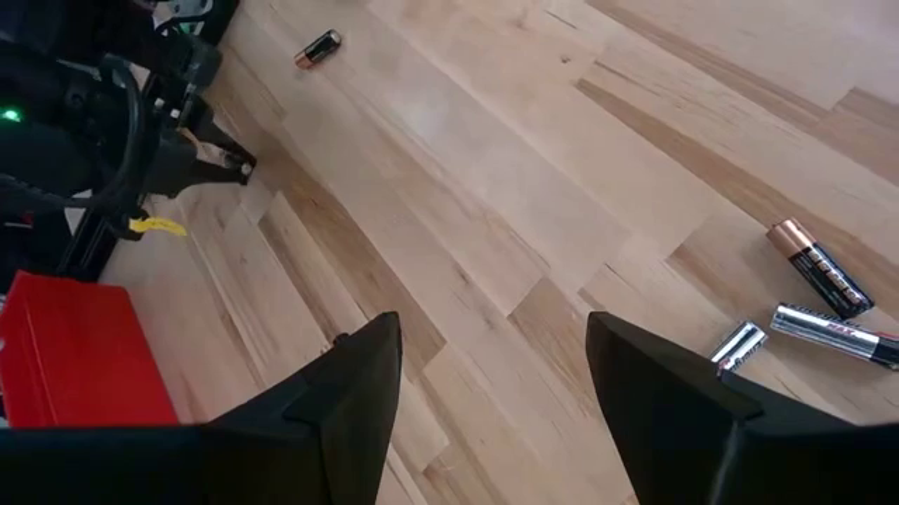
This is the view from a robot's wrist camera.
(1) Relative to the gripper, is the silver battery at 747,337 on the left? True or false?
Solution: false
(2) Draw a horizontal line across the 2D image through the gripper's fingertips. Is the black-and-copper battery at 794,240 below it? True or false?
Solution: false
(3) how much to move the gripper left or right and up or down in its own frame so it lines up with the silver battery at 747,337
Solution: right by 12.4 cm; down by 5.5 cm
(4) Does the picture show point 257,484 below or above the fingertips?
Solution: below
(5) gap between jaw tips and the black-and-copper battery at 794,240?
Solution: 17.3 cm
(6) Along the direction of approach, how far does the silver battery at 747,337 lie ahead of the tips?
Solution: 8.9 cm
